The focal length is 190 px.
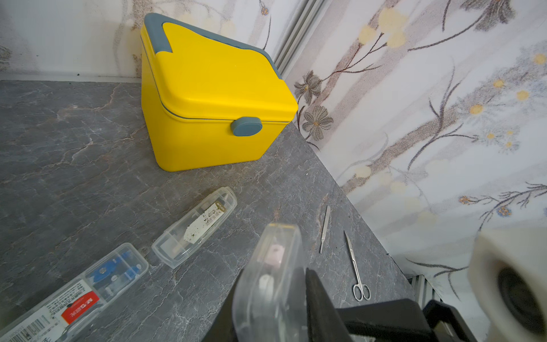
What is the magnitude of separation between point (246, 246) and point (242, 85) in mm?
231

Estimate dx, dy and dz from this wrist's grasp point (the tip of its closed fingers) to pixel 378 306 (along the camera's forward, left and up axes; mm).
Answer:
(17, -59, -25)

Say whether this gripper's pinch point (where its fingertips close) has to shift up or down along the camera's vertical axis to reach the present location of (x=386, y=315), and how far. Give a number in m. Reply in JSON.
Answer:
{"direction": "down", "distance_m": 0.027}

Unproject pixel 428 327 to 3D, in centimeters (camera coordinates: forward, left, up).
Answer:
(10.5, -8.2, -8.1)

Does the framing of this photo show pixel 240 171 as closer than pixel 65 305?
No

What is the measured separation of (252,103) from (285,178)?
0.704ft

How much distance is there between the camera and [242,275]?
0.07 meters

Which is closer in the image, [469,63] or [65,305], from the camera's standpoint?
[65,305]

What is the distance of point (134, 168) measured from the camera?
27.7cm

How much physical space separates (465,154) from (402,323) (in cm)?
46.9

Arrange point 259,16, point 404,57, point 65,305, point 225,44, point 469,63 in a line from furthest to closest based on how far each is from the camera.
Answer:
1. point 259,16
2. point 404,57
3. point 469,63
4. point 225,44
5. point 65,305

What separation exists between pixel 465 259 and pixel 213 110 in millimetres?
642

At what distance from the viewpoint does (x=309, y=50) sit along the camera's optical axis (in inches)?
22.03

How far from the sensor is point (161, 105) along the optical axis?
22.0cm

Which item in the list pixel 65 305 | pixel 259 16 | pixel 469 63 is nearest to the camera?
pixel 65 305

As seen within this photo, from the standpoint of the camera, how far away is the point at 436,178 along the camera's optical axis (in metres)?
0.46

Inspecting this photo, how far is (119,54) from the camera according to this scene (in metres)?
0.34

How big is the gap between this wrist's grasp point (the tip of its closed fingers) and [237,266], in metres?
0.22

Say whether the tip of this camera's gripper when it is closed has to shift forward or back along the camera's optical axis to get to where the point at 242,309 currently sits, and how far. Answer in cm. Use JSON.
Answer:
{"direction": "back", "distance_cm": 3.6}

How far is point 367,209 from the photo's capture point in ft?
1.91

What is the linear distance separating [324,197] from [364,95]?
0.27 meters

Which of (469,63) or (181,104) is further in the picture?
(469,63)

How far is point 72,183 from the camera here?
230mm

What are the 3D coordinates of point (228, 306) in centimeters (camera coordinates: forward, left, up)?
(6.9, 1.8, -4.6)

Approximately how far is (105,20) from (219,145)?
0.840 feet

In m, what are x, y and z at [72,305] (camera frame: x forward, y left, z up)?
(0.176, 0.190, -0.117)

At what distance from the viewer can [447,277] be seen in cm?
49.8
